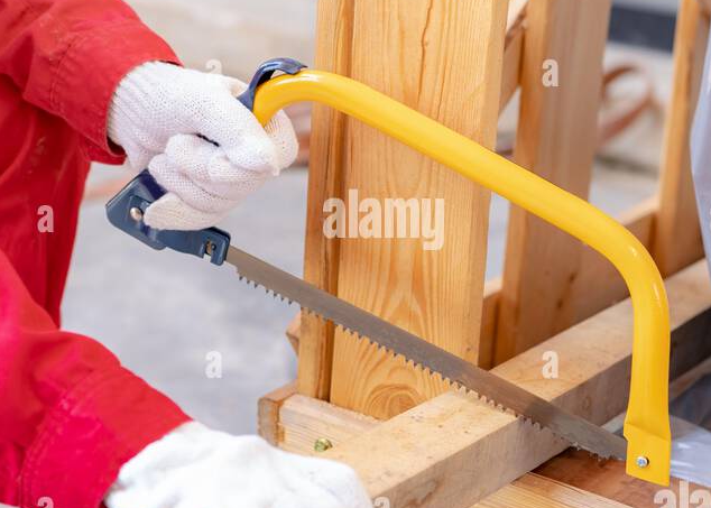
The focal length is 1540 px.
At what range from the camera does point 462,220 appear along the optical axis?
1414 mm

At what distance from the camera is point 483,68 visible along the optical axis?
1369 mm

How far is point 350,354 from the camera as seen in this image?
154cm

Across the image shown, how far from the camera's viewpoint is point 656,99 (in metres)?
3.68

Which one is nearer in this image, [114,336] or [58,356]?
[58,356]

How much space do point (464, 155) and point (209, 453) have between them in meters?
0.43

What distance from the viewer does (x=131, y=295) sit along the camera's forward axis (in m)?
2.72

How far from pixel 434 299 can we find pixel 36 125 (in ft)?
1.53

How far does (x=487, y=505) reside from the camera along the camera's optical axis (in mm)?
1424

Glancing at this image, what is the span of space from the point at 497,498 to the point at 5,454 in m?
0.55

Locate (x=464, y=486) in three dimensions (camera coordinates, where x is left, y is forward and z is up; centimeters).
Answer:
(-9, 128, -19)

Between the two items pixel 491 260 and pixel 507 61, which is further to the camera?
pixel 491 260

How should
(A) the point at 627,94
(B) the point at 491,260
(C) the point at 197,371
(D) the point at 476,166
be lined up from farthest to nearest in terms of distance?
(A) the point at 627,94
(B) the point at 491,260
(C) the point at 197,371
(D) the point at 476,166

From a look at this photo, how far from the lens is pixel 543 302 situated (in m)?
1.70

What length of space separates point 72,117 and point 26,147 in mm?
111

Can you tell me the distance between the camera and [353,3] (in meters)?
1.44

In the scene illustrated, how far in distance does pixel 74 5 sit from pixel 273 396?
0.44m

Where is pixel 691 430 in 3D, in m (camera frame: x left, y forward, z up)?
(-0.35, 1.62, -0.19)

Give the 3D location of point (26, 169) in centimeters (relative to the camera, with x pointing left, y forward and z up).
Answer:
(34, 159, 9)

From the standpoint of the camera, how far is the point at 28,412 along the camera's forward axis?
1000 mm

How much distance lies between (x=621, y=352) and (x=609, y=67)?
87.2 inches

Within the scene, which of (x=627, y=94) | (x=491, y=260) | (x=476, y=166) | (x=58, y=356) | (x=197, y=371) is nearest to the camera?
(x=58, y=356)
